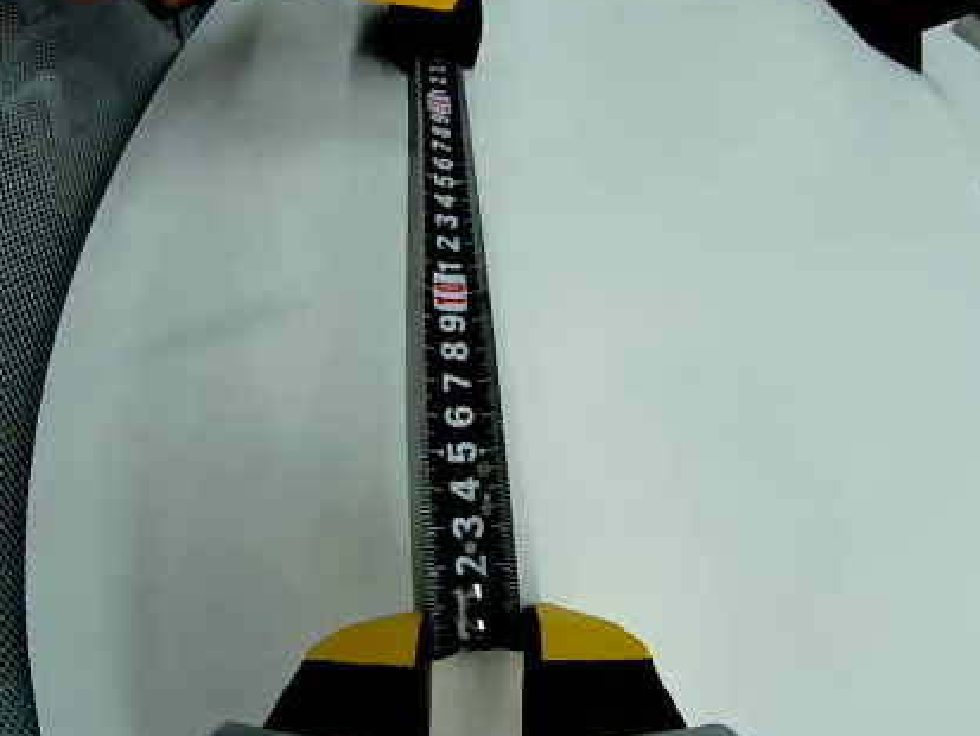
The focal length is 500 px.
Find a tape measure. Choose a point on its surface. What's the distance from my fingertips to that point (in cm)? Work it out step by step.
Where the fingertips would meet: pixel (492, 592), depth ≈ 12.5 cm
Tape measure: pixel (468, 570), depth ≈ 10.8 cm
Forward = object depth - fingertip depth = 10.8 - 12.5 = -1.7 cm
Right of the fingertips ≈ -0.6 cm
Down from the fingertips ≈ -1.4 cm
Total distance = √(forward² + right² + down²) = √((-1.7)² + (-0.6)² + (-1.4)²) = 2.3 cm
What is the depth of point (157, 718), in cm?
10.2
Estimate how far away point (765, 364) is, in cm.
15.0
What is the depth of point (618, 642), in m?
0.085
